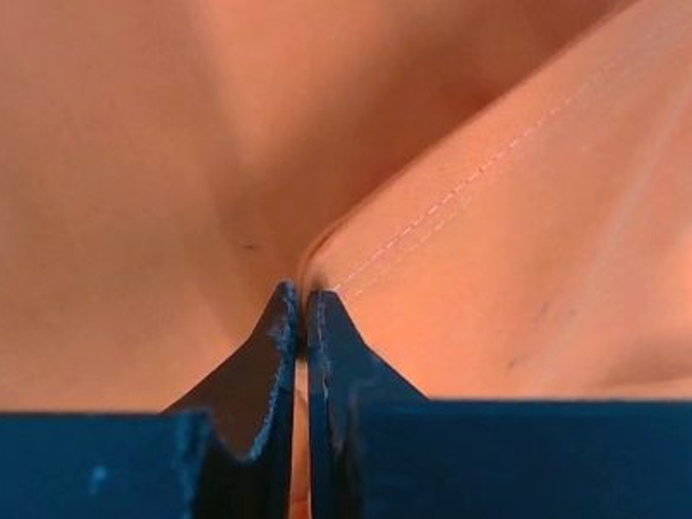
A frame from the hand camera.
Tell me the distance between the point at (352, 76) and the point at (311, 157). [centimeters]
2.3 cm

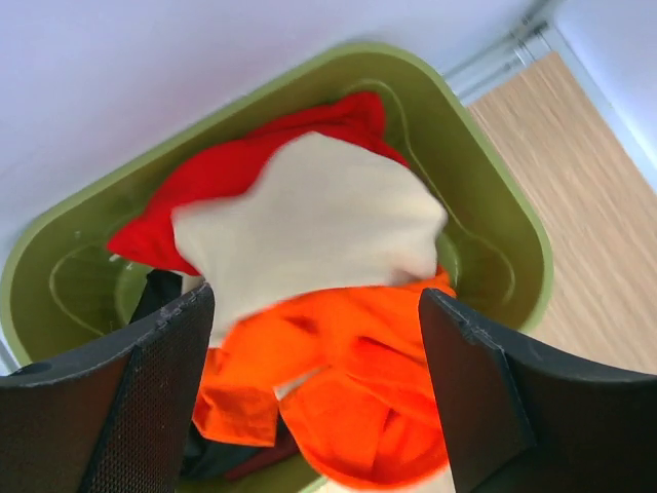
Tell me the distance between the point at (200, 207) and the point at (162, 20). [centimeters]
12.5 cm

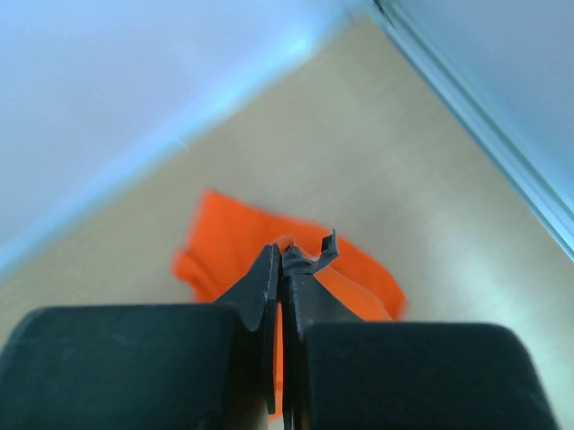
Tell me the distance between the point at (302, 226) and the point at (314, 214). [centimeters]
2.4 cm

